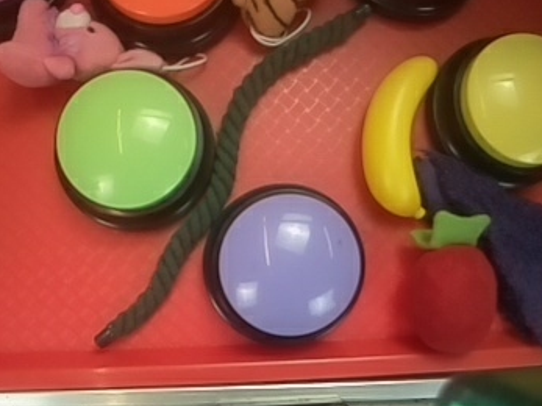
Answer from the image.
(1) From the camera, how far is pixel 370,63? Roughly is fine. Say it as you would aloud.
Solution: Three hundred nine millimetres.
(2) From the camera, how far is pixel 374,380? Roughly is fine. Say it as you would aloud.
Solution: Two hundred seventy-six millimetres.
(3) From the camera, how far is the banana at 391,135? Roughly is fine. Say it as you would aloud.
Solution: Two hundred eighty-two millimetres.
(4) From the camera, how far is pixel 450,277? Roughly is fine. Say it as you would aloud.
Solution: Two hundred fifty-eight millimetres.
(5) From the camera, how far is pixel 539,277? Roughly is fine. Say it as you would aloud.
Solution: Two hundred eighty-one millimetres.
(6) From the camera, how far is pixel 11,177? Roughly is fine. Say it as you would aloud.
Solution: Two hundred eighty-nine millimetres.
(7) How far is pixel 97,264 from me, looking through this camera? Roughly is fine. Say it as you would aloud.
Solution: Two hundred eighty-three millimetres.
